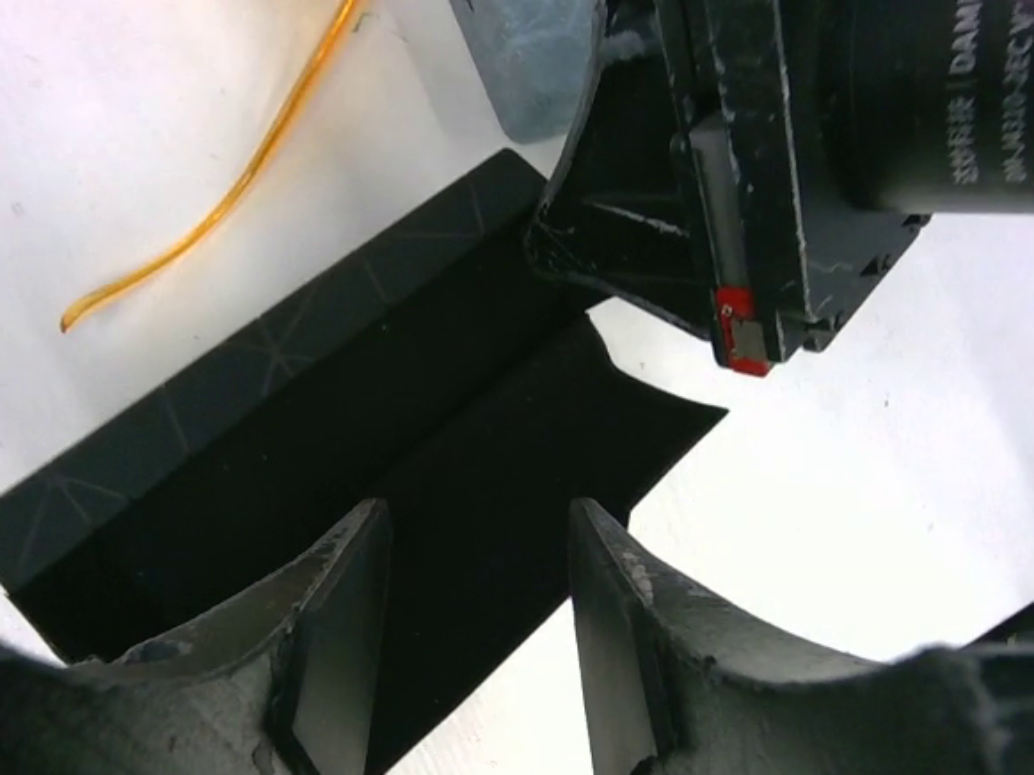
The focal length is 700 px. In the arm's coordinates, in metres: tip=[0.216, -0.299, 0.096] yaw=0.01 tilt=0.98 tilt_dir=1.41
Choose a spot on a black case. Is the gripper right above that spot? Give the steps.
Black case: at (263, 445)
Going straight down, the gripper lands at: (438, 506)
Gap right in the image ~ -0.046 m
Gap up in the image ~ 0.015 m
Image right, in the arm's axes = (cos(yaw), sin(yaw)) = (cos(0.01), sin(0.01)) = (1.000, 0.010)
Image up, in the arm's axes = (-sin(yaw), cos(yaw)) = (-0.010, 1.000)
Move = gap right * image right + gap up * image up = -0.046 * (1.000, 0.010) + 0.015 * (-0.010, 1.000) = (-0.046, 0.015) m
Target = tip + move = (0.216, -0.299) + (-0.046, 0.015) = (0.170, -0.284) m
Length of the move = sqrt((-0.046)**2 + 0.015**2) = 0.048 m
Lined up (within 0.02 m)? 0.048 >= 0.02, so no
